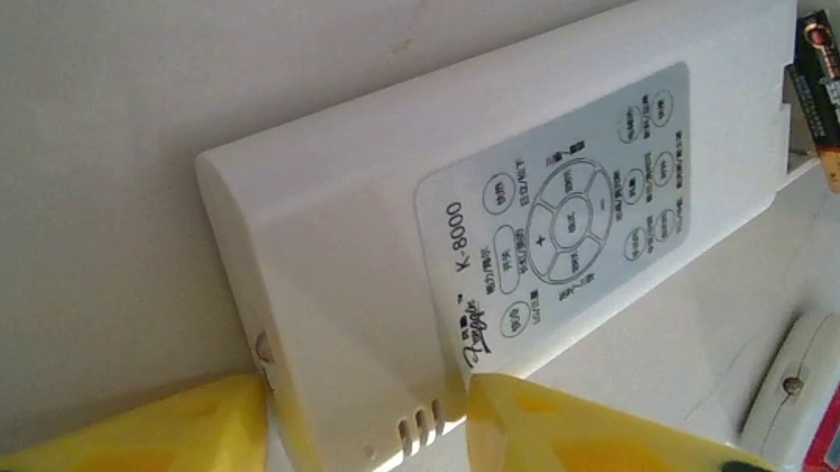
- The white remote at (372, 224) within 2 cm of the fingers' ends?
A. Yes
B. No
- B
